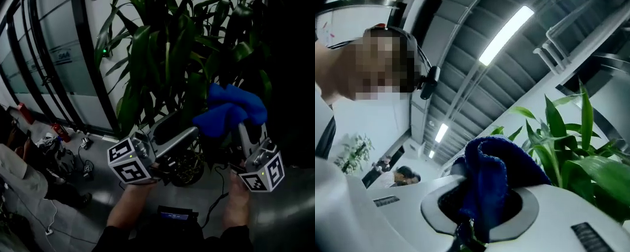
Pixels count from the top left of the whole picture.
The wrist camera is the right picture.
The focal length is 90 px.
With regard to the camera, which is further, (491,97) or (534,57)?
(491,97)

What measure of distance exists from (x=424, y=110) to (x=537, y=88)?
318.5 centimetres

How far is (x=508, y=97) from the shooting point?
205.5 centimetres

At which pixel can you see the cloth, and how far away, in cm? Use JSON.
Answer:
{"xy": [493, 173], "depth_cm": 7.2}

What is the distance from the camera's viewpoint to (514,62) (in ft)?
5.063

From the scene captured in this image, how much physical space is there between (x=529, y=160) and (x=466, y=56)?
2.370m

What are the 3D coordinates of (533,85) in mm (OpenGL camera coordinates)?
(1349, 936, -1674)

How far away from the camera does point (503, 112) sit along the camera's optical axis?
2379 millimetres

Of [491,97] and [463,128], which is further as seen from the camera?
[463,128]

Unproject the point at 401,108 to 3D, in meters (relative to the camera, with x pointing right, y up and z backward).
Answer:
(-2.805, 0.672, -3.087)

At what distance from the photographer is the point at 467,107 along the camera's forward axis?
2668 millimetres

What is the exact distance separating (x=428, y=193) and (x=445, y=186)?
2.1cm

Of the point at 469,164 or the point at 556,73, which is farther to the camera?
the point at 556,73

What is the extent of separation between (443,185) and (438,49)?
2.224m

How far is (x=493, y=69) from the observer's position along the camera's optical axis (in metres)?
1.778

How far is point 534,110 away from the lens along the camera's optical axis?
1196mm

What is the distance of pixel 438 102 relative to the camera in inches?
115.95

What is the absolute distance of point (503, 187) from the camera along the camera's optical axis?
0.226 ft
